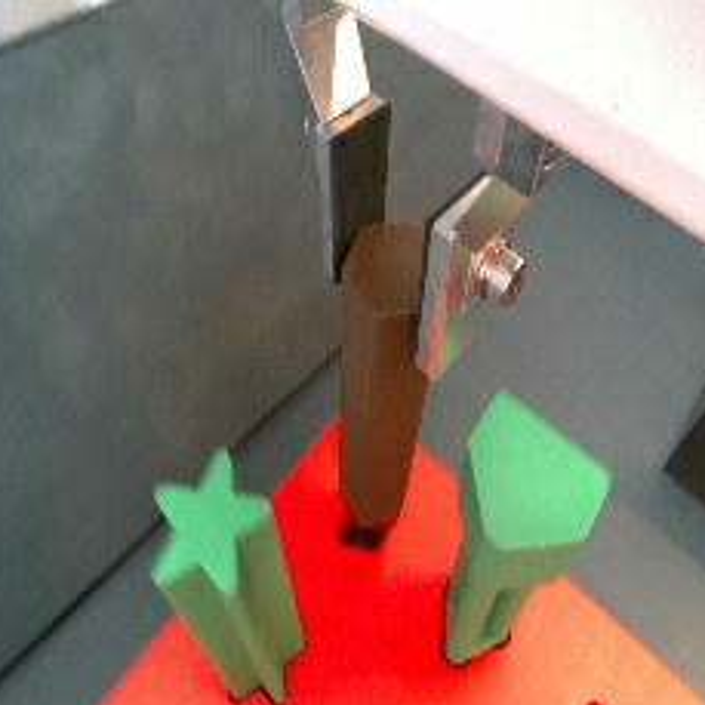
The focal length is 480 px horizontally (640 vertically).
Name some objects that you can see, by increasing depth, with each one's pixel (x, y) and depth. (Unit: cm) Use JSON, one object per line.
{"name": "green pentagonal peg", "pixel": [223, 571], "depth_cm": 13.4}
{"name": "green star-shaped peg", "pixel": [207, 518], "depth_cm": 14.1}
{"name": "green pentagonal peg", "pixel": [531, 497], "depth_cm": 14.4}

